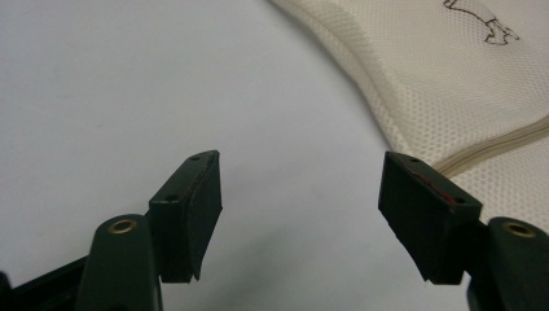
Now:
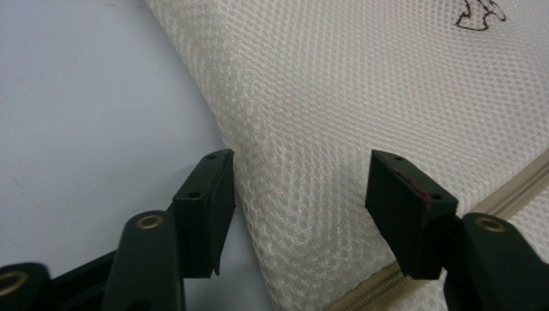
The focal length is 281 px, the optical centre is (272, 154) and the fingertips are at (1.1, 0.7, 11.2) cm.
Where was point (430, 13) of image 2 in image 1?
[466, 34]
